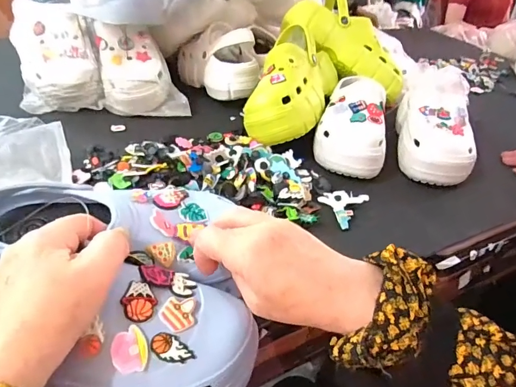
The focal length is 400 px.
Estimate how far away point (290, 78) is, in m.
0.61
